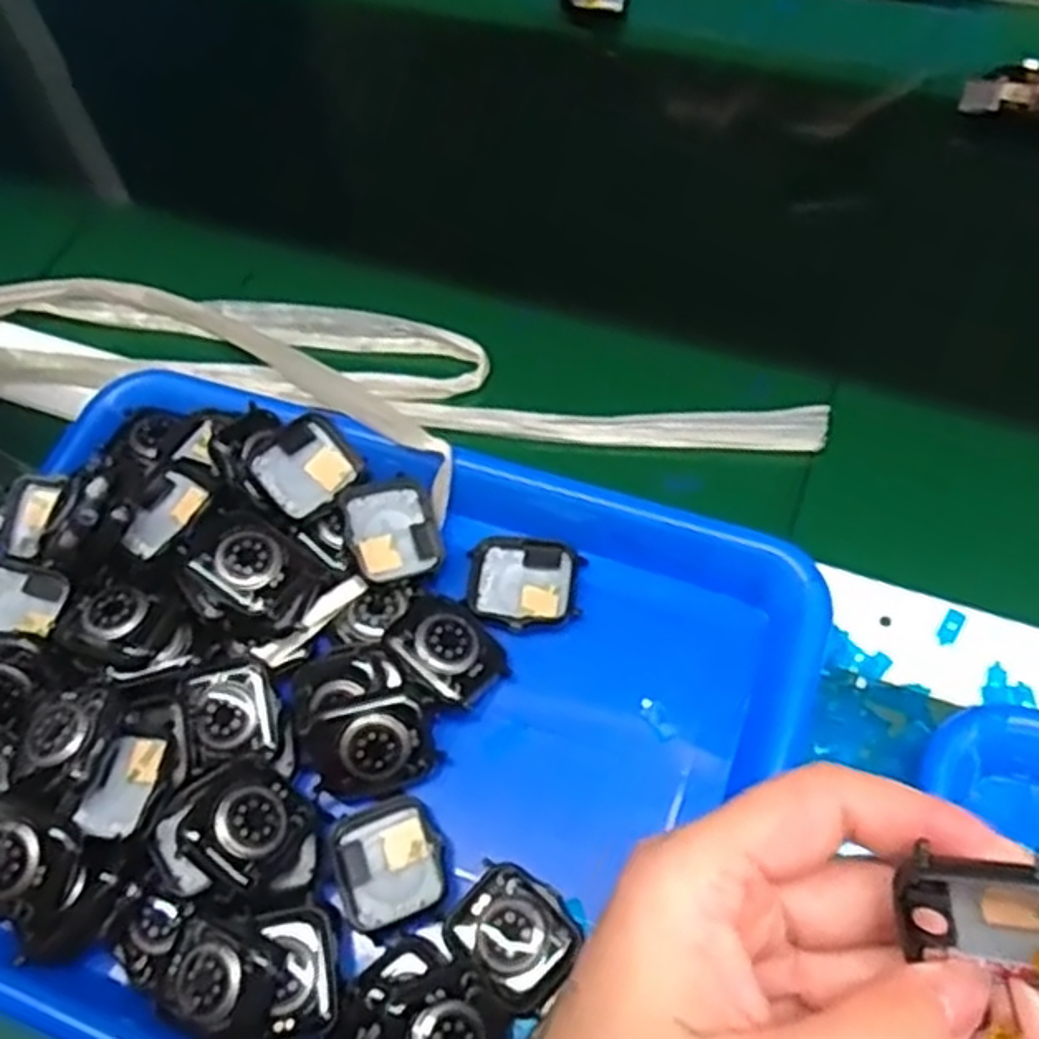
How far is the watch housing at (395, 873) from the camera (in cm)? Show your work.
Edge pixels: (369, 808), (409, 919)
Actual size ≈ 4.3 cm
Apparent size = √((409 - 369)² + (919 - 808)²) = 118 px
Focal length ≈ 1000 px
Depth = focal length · actual size / apparent size = 1000 · 4.3 / 118 = 36.4 cm
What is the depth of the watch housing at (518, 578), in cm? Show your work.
Edge pixels: (467, 585), (576, 585)
Actual size ≈ 4.5 cm
Apparent size = 576 - 467 = 109 px
Depth = focal length · actual size / apparent size = 1000 · 4.5 / 109 = 41.3 cm
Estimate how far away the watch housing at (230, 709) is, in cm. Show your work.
Edge pixels: (232, 665), (232, 760)
Actual size ≈ 3.7 cm
Apparent size = 760 - 665 = 95 px
Depth = focal length · actual size / apparent size = 1000 · 3.7 / 95 = 38.9 cm
